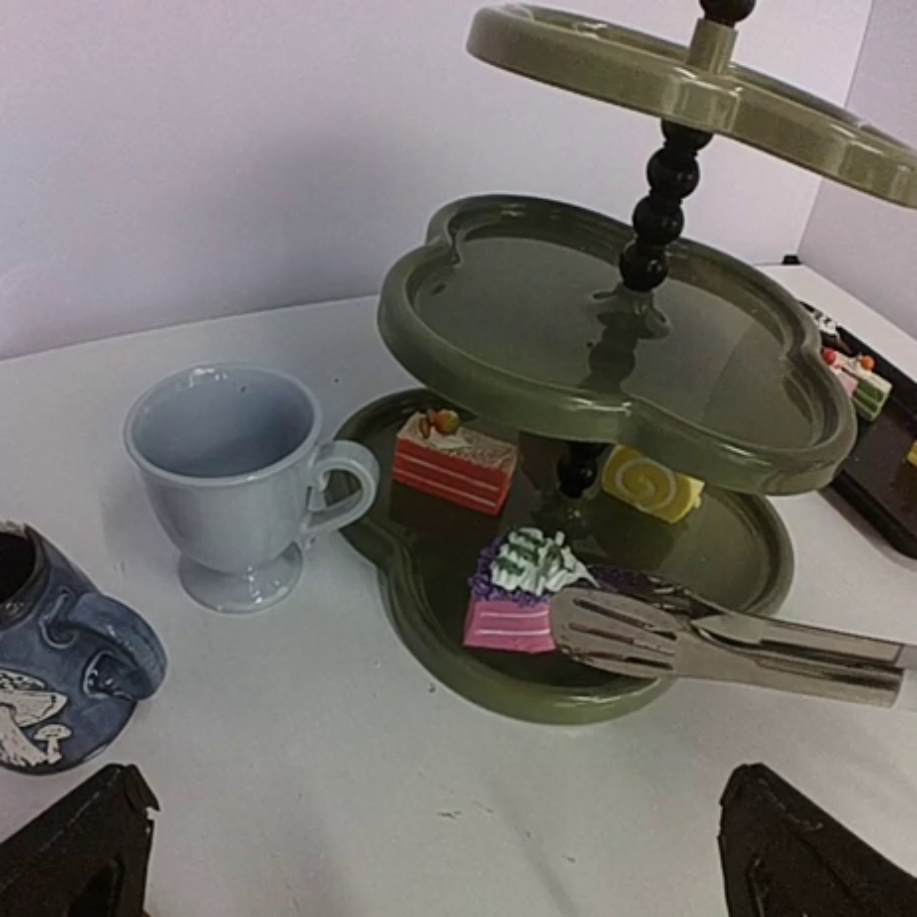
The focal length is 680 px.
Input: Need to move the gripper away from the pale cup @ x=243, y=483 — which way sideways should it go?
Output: right
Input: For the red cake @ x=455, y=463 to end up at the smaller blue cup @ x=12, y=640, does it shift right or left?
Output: left
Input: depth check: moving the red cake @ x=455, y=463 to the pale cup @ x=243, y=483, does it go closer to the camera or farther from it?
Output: closer
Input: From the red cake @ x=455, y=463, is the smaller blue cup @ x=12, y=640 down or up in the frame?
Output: down
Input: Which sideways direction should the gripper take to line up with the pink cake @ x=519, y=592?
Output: right
